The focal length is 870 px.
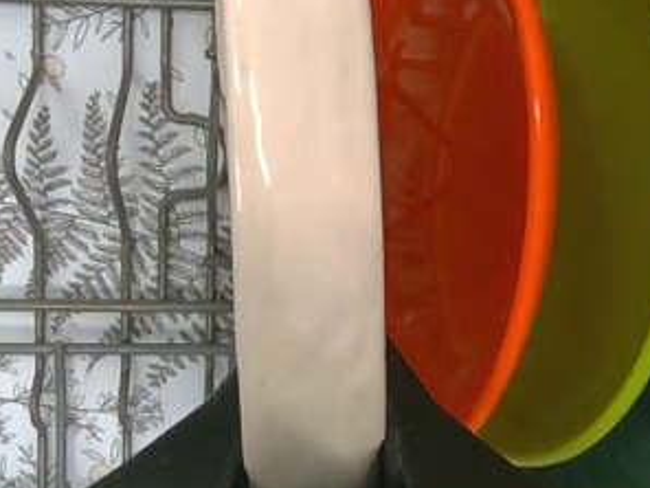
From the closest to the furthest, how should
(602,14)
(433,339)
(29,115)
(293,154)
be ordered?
(293,154)
(602,14)
(433,339)
(29,115)

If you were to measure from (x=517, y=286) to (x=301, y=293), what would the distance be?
91mm

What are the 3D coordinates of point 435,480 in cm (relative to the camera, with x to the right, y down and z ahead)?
(1.1, 2.3, 8.3)

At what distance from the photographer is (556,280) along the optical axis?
0.208 metres

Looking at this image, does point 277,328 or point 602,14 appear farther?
point 602,14

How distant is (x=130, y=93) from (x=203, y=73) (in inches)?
0.99

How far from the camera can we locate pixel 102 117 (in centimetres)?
29.1

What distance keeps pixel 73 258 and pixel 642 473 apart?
0.631 feet

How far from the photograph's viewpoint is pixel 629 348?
178mm

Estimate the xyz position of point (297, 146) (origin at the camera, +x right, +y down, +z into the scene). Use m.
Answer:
(-0.003, -0.009, 0.082)

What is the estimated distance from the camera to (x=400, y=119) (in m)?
0.245

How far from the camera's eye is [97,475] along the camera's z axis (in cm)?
30.5

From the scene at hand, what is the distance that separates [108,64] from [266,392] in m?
0.226

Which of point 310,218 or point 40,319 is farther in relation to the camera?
point 40,319

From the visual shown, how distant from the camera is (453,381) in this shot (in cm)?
19.6

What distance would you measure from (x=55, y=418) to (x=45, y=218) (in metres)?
0.070

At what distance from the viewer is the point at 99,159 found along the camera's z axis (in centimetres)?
29.2

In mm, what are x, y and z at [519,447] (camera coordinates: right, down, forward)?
(48, 50, 214)

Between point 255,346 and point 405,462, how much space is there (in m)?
0.019

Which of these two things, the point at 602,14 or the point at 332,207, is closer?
the point at 332,207

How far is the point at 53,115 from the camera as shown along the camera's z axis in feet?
0.948

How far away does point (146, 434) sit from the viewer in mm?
305

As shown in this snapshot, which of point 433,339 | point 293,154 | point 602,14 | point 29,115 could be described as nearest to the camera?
point 293,154
